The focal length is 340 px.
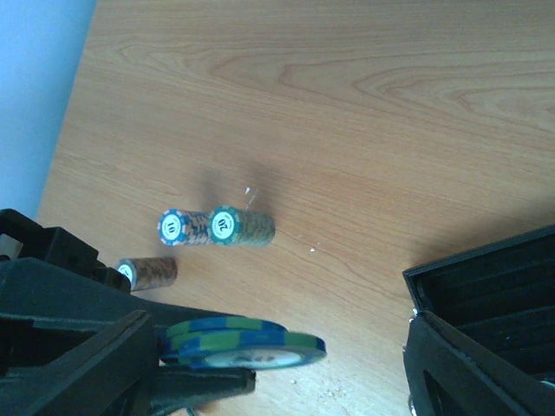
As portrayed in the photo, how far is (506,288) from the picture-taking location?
270mm

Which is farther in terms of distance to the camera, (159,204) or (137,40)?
(137,40)

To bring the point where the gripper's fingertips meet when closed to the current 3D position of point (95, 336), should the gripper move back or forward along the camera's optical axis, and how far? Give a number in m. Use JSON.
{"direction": "back", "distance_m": 0.023}

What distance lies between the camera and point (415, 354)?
0.086 m

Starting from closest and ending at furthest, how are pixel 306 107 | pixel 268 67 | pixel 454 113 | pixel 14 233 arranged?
pixel 14 233 → pixel 454 113 → pixel 306 107 → pixel 268 67

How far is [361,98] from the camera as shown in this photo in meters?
0.347

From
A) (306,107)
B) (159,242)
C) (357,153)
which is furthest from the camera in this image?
(159,242)

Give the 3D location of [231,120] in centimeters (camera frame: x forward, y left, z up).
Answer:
(42.2, 5.8, 10.8)

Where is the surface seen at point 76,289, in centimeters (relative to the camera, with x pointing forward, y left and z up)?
(10.8, 6.4, -2.6)

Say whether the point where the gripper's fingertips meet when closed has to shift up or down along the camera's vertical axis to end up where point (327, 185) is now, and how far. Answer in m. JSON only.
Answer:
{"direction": "up", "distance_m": 0.056}

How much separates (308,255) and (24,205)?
0.580 meters

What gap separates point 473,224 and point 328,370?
19.6cm

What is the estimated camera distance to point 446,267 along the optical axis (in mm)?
276

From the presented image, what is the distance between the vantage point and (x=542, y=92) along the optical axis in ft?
0.903

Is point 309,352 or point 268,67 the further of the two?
point 268,67

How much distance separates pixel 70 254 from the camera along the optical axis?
0.514 feet

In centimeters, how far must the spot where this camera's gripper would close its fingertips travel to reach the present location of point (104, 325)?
5.7

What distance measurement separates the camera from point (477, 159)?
29.3cm

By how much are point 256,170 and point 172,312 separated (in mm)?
301

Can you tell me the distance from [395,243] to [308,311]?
0.114 meters

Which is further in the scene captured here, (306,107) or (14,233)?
(306,107)

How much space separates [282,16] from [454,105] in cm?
22.6

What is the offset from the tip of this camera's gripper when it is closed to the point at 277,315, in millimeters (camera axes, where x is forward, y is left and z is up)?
(276, 2, -85)

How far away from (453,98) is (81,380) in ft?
1.115

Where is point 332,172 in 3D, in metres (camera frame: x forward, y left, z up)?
(0.355, -0.057, 0.036)

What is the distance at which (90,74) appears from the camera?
1.873ft

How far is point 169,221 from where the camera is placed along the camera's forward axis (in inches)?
14.35
